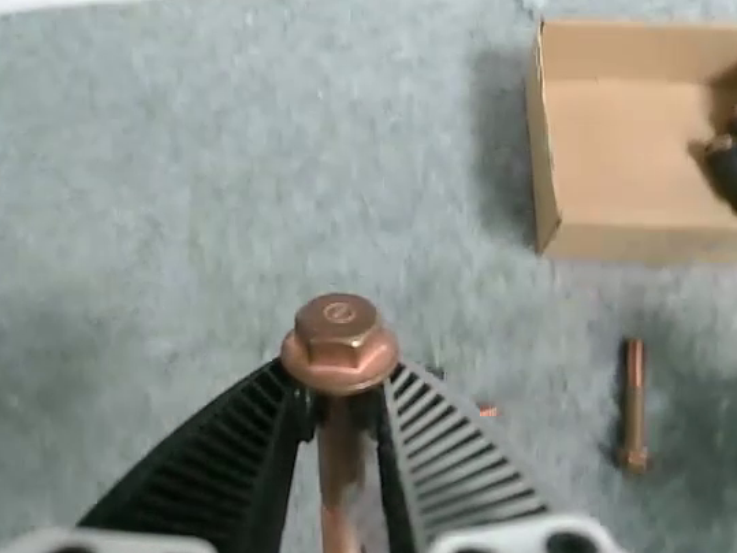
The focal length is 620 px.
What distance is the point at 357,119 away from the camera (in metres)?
0.43

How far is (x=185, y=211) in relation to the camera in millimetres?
407

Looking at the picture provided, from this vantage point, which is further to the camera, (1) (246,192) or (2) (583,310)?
(1) (246,192)

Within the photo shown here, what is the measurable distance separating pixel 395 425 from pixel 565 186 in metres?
0.33

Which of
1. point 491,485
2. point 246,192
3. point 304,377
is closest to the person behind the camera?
point 491,485

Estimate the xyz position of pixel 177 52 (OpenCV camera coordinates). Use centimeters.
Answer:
(-14.7, -17.1, 46.8)

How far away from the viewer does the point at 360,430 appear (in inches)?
4.88

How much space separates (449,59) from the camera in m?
0.45

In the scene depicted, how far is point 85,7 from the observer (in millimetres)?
494

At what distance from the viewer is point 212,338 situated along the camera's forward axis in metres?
0.37

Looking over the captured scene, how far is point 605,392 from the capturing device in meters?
0.34

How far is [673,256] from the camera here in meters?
0.36

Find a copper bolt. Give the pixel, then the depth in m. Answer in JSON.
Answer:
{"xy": [339, 352], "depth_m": 0.114}

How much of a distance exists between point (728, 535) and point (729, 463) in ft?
0.12

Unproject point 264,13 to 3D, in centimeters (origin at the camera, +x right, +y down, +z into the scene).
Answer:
(-8.2, -20.8, 48.3)

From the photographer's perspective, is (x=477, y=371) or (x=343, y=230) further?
(x=343, y=230)

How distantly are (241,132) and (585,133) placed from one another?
0.781ft

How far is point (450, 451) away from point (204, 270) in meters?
0.31
